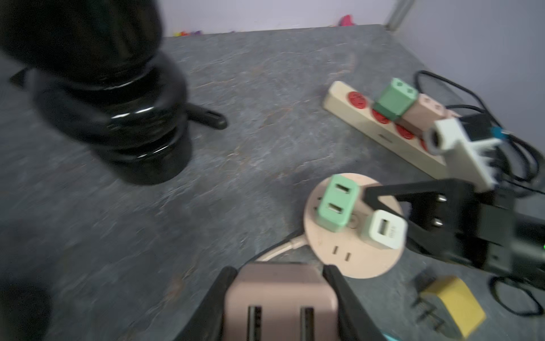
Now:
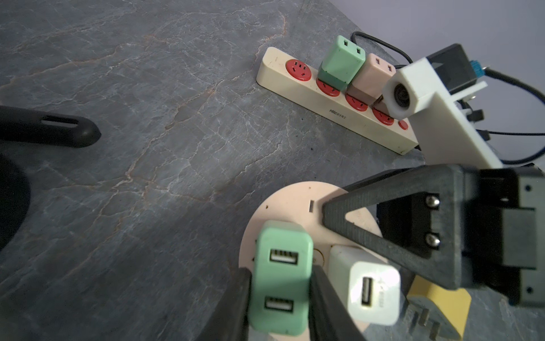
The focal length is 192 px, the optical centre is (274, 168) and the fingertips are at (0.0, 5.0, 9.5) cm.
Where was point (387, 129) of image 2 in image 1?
[429, 158]
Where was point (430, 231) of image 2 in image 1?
[435, 216]
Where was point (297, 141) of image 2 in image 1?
[346, 153]
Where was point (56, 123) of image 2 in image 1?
[210, 115]
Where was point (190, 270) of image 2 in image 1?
[262, 214]
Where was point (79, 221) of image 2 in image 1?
[210, 169]
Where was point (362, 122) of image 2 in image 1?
[407, 149]
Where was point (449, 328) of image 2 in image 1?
[453, 327]
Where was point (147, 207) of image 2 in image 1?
[243, 171]
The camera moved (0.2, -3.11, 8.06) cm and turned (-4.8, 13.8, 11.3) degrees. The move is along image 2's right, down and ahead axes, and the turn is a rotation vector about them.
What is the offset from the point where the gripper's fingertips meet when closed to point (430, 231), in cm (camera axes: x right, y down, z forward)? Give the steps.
Same point in image 1: (435, 216)
Lens distortion: small
Without the rotation = (435, 216) rotated by (4.8, -13.8, -11.3) degrees = (371, 170)
Shift in y = 170 - 231 = -61 px
Pixels from centre = 170 - 168 = 2 px
Depth = (focal length * move down - pixels from centre * move ahead) / shift = (192 * (-3.11) - 2 * 8.06) / (-61) = (-597.12 - 16.12) / (-61) = -613.24 / (-61) = 10.1 cm
Right of the camera ~ 8.2 cm
Down from the camera ~ 3.1 cm
Offset = (right, down, depth) - fingertips = (8.2, 3.1, 10.1) - (0.0, 5.0, 9.5) = (8.2, -1.9, 0.6) cm
Would closing now pinch that exact spot? no
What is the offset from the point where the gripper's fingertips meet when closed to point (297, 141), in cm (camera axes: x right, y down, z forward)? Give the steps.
Same point in image 1: (346, 153)
Lens distortion: small
Without the rotation = (346, 153) rotated by (4.8, -13.8, -11.3) degrees = (292, 129)
Shift in y = 129 - 141 = -12 px
Pixels from centre = 129 - 168 = -39 px
Depth = (focal length * move down - pixels from centre * move ahead) / shift = (192 * (-3.11) - (-39) * 8.06) / (-12) = (-597.12 - (-314.34)) / (-12) = -282.78 / (-12) = 23.6 cm
Right of the camera ~ 2.8 cm
Down from the camera ~ -3.1 cm
Offset = (right, down, depth) - fingertips = (2.8, -3.1, 23.6) - (0.0, 5.0, 9.5) = (2.8, -8.1, 14.1) cm
Would closing now pinch that exact spot? no
